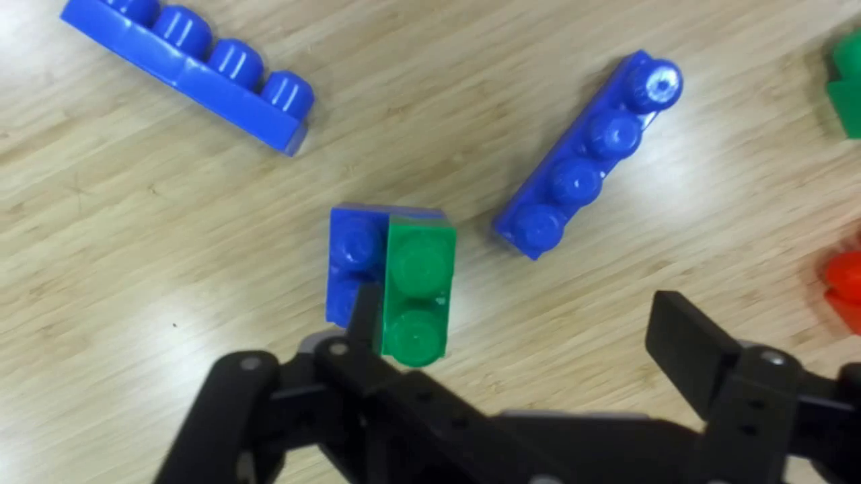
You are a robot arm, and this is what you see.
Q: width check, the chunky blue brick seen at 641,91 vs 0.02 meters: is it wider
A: yes
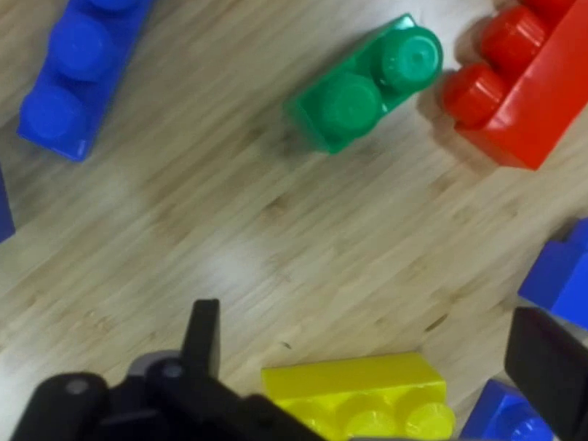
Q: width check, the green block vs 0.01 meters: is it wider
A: yes
